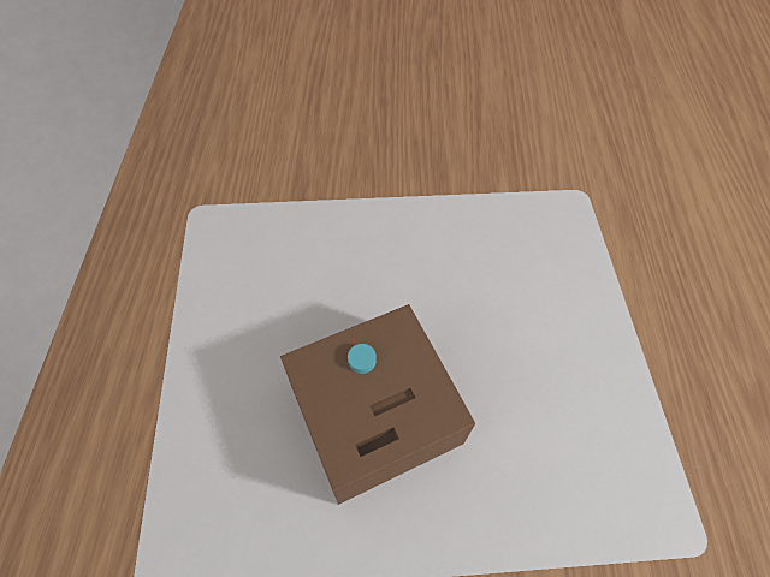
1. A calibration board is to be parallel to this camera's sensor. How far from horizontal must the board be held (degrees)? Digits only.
31
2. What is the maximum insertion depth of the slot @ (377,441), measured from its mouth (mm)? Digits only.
10
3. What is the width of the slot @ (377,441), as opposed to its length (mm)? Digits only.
8
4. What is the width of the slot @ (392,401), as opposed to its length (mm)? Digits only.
8
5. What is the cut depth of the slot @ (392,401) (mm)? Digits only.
4
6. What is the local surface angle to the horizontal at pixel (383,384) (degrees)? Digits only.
0
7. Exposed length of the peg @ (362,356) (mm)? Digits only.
7
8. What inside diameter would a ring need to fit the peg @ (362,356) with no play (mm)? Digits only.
19
